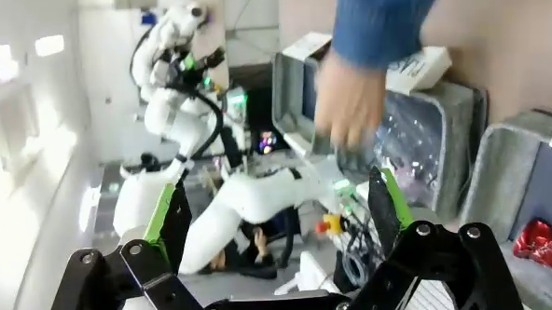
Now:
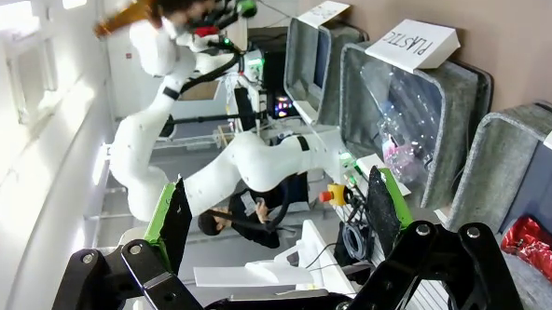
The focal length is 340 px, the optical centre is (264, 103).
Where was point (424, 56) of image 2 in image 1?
[418, 77]
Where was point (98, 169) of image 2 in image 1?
[84, 216]
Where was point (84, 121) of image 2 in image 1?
[68, 166]
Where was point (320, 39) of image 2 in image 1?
[306, 71]
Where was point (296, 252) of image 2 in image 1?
[295, 286]
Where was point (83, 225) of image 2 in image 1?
hidden
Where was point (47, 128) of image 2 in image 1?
[31, 174]
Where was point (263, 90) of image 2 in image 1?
[247, 127]
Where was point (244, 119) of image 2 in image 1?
[231, 157]
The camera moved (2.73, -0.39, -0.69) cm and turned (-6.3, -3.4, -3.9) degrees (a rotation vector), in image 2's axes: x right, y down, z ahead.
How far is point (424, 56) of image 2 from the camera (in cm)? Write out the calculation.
In image 1: (418, 77)
Lens distortion: too large to triangulate
Depth by eye ≈ 43.6 cm
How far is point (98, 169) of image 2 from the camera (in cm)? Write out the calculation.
In image 1: (84, 216)
Lens distortion: too large to triangulate
Depth by eye ≈ 415.8 cm
